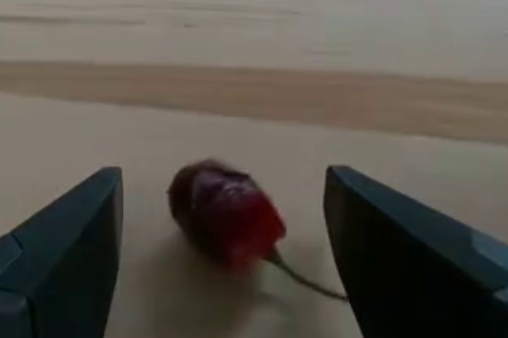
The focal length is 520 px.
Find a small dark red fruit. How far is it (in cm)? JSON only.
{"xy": [226, 217], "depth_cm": 9.8}
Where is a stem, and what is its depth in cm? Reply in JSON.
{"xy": [273, 258], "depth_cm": 11.2}
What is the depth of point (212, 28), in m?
0.134
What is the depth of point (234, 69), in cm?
13.0
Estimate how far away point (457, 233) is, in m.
0.074
